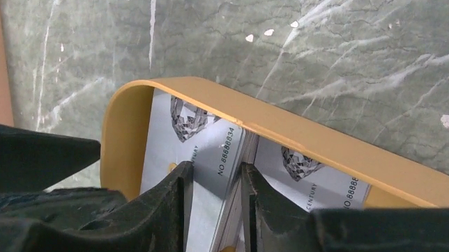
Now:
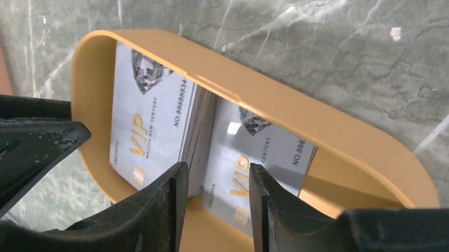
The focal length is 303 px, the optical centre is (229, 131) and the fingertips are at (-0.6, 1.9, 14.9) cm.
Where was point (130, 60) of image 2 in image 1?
[169, 108]
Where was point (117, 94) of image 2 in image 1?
[151, 142]
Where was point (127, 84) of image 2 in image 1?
[163, 132]
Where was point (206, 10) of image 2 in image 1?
[248, 67]
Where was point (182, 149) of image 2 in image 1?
[225, 199]
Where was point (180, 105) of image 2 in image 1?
[225, 153]
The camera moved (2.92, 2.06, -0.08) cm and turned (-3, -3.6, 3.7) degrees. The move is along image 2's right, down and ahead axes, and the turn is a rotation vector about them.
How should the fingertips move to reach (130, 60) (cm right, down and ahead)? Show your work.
Match in image 1: (169, 108)
Lens distortion: small
With the camera's turn undone = (169, 108) rotated by (3, 3.6, -3.7) degrees = (186, 96)
Parallax in x = 186 - 130 = 56 px
Pixels from centre = 186 - 229 = -43 px
Depth = (focal length * move right - pixels from centre * move ahead) / parallax = (303 * 2.92 - (-43) * (-0.08)) / 56 = (884.76 - 3.44) / 56 = 881.32 / 56 = 15.7 cm
Right of the camera = (x - centre x) * depth / focal length = (130 - 229) * 15.7 / 303 = -5.1 cm
Down from the camera = (y - centre y) * depth / focal length = (60 - 131) * 15.7 / 303 = -3.7 cm
Offset = (right, down, depth) - fingertips = (-5.1, -3.7, 15.7) - (-0.6, 1.9, 14.9) = (-4.5, -5.6, 0.8) cm
Would closing now pinch that exact spot? no
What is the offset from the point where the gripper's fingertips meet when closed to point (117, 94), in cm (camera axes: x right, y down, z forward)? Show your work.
Match in image 1: (151, 142)
Lens distortion: small
With the camera's turn undone = (151, 142) rotated by (3, 3.6, -3.7) degrees = (171, 130)
Parallax in x = 171 - 117 = 54 px
Pixels from centre = 171 - 229 = -58 px
Depth = (focal length * move right - pixels from centre * move ahead) / parallax = (303 * 2.92 - (-58) * (-0.08)) / 54 = (884.76 - 4.64) / 54 = 880.12 / 54 = 16.3 cm
Right of the camera = (x - centre x) * depth / focal length = (117 - 229) * 16.3 / 303 = -6.0 cm
Down from the camera = (y - centre y) * depth / focal length = (94 - 131) * 16.3 / 303 = -2.0 cm
Offset = (right, down, depth) - fingertips = (-6.0, -2.0, 16.3) - (-0.6, 1.9, 14.9) = (-5.4, -3.9, 1.4) cm
Would closing now pinch that exact spot? no
